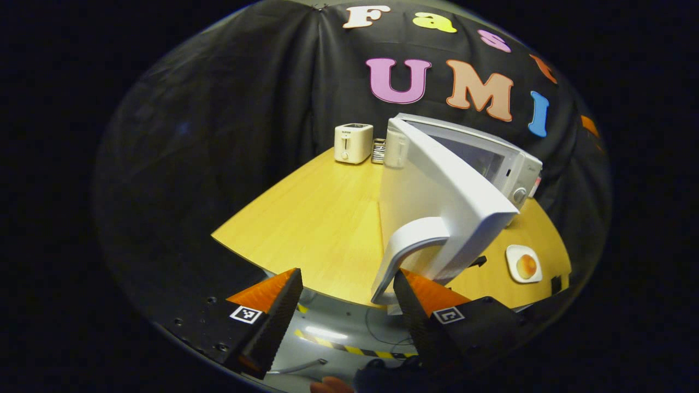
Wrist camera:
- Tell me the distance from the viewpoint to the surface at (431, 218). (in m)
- approximately 0.111 meters
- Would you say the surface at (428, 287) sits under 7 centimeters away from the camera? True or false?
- false
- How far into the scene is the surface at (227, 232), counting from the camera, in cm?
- approximately 34.2 centimeters
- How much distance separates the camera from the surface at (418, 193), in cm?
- approximately 16.1 centimeters
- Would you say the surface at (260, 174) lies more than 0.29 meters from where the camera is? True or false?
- true
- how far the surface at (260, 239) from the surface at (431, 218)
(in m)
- approximately 0.348 meters
